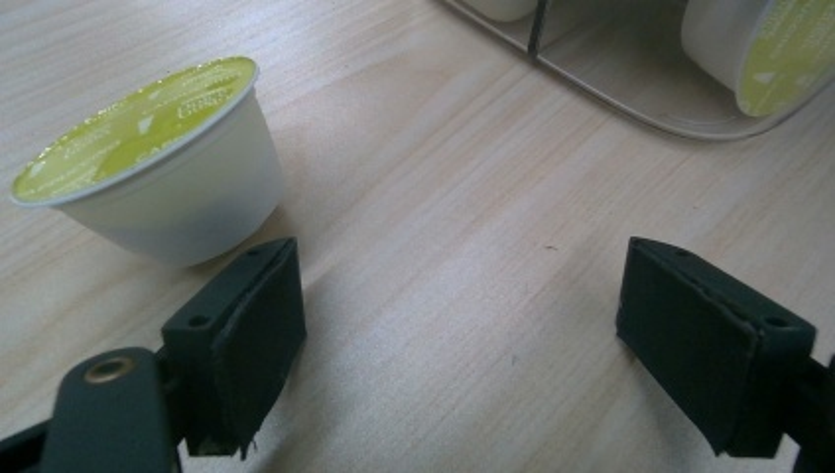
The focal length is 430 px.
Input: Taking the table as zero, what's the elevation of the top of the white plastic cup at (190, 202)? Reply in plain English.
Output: It reaches 1.6 inches.
